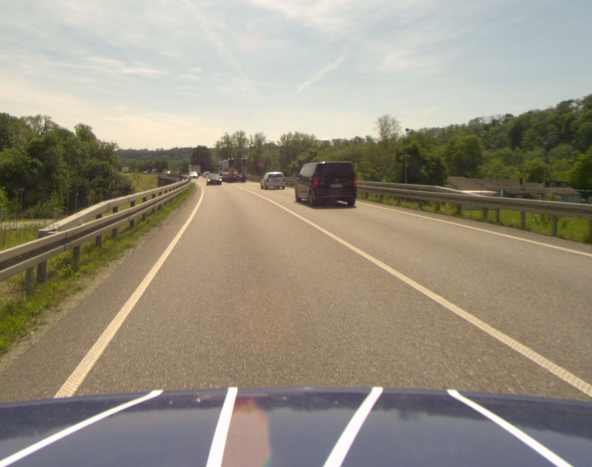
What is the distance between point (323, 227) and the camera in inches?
496

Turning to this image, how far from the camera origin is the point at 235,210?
17.9 m

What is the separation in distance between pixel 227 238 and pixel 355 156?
71086 millimetres

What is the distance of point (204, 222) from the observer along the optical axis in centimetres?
1383

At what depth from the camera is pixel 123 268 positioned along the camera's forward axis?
24.7ft

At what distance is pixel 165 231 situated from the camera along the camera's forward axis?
39.4 feet

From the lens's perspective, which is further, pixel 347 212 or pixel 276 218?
pixel 347 212

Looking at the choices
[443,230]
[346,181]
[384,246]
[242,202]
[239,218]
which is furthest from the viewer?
[242,202]

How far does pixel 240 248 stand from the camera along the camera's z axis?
930 cm

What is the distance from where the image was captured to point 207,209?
734 inches

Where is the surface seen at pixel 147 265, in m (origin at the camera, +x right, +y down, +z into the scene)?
(-2.74, 0.59, 7.66)

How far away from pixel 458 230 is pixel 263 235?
5.14 metres

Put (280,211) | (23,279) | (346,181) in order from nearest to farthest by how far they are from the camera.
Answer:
1. (23,279)
2. (346,181)
3. (280,211)

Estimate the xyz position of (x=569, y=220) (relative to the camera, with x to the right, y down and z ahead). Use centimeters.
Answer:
(568, -35, 1004)

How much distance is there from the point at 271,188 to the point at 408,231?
2346cm

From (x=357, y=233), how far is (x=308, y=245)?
2.28m

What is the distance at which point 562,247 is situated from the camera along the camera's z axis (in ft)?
32.8

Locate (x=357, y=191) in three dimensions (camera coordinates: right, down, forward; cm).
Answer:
(218, -159, 1630)

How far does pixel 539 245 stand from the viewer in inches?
389

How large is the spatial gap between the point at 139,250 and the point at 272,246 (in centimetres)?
294

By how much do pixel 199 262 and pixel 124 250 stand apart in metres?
2.00

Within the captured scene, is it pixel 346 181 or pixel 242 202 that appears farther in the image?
pixel 242 202

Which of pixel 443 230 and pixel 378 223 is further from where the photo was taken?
pixel 378 223
